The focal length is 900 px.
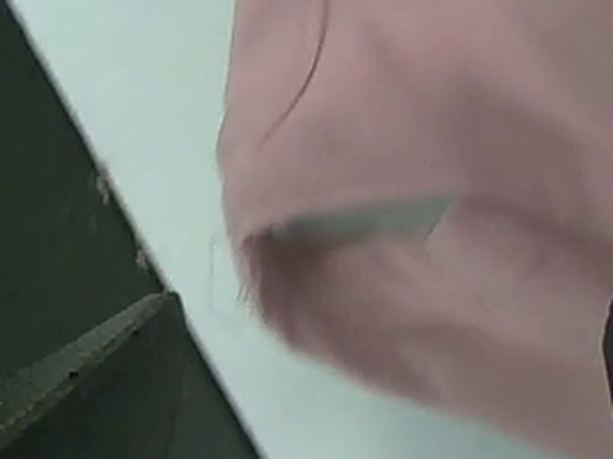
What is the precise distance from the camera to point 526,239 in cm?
23.8

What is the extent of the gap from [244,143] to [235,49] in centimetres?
3.1

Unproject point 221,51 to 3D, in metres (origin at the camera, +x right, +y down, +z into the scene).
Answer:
(-0.026, -0.056, 0.286)

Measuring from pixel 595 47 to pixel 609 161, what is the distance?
0.033 meters

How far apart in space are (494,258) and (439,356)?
3.1 cm

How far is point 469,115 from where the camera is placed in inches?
9.78

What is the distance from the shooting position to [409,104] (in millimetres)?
254

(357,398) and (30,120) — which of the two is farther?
(30,120)

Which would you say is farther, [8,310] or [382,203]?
[8,310]

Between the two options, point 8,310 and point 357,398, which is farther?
point 8,310

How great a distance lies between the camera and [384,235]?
0.254 meters

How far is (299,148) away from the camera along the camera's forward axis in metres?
0.263

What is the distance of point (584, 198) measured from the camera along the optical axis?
23.5 cm

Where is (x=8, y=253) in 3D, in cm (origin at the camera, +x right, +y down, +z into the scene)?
(-9.4, 0.8, 29.8)

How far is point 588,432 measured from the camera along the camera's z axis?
8.80 inches

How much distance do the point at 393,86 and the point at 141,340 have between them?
0.485ft

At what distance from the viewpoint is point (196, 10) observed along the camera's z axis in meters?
0.292

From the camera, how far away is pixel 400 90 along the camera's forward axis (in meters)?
0.256

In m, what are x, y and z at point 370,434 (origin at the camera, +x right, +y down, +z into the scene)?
(0.018, 0.056, 0.247)

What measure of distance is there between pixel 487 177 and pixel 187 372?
10.5cm

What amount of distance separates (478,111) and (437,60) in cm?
2.0
